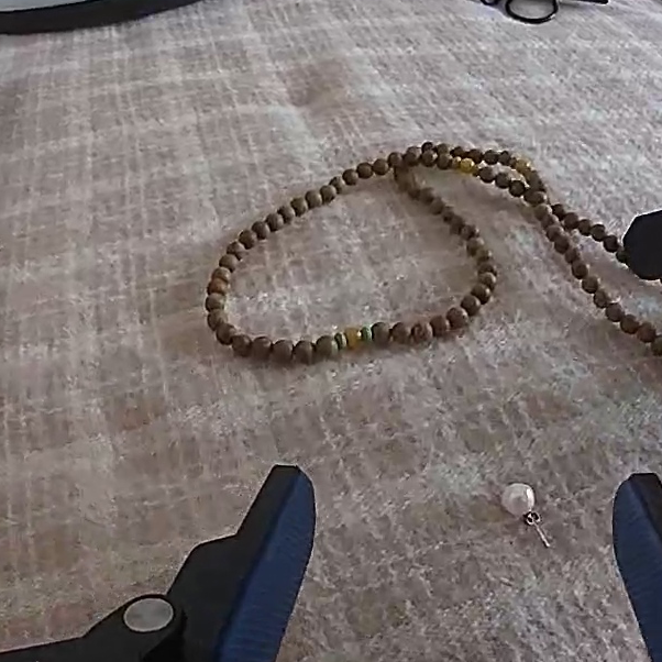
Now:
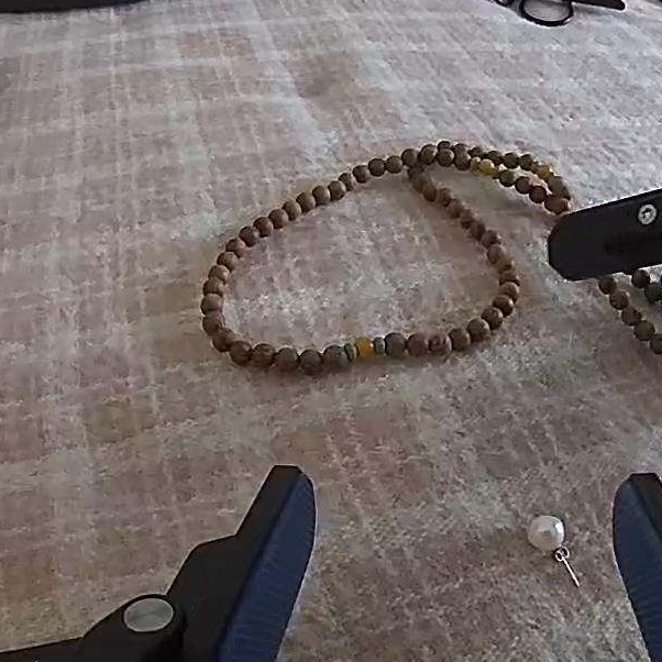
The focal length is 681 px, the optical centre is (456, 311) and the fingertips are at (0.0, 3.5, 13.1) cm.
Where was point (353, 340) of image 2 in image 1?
[343, 330]
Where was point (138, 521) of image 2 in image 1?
[153, 497]
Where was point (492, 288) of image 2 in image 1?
[470, 278]
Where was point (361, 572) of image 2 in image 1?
[350, 537]
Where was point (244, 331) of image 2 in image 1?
[245, 326]
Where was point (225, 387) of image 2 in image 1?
[229, 376]
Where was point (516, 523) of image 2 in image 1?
[491, 491]
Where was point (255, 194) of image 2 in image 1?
[253, 200]
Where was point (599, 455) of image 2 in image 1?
[569, 429]
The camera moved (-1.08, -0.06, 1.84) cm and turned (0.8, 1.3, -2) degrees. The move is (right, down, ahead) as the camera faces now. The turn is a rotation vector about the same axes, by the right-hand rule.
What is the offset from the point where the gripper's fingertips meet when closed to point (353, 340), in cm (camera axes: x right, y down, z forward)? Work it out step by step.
Match in image 1: (343, 330)
Lens distortion: small
With the camera's turn undone = (343, 330) rotated by (-0.8, -1.3, 2) degrees = (326, 335)
Parallax in x = 326 - 353 = -27 px
Pixels from centre = 326 - 456 = -130 px
Depth = (focal length * move right - pixels from centre * move ahead) / parallax = (681 * (-1.08) - (-130) * 1.84) / (-27) = (-735.48 - (-239.2)) / (-27) = -496.28 / (-27) = 18.4 cm
Right of the camera = (x - centre x) * depth / focal length = (353 - 456) * 18.4 / 681 = -2.8 cm
Down from the camera = (y - centre y) * depth / focal length = (340 - 311) * 18.4 / 681 = 0.8 cm
Offset = (right, down, depth) - fingertips = (-2.8, 0.8, 18.4) - (0.0, 3.5, 13.1) = (-2.8, -2.7, 5.3) cm
Between the fingers? no
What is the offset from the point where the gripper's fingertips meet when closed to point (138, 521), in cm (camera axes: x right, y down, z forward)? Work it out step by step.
Match in image 1: (153, 497)
Lens distortion: too large to triangulate
Estimated depth ~ 13.9 cm
Right of the camera ~ -7.3 cm
Down from the camera ~ 4.8 cm
Offset = (right, down, depth) - fingertips = (-7.3, 4.8, 13.9) - (0.0, 3.5, 13.1) = (-7.3, 1.3, 0.8) cm
Between the fingers? no
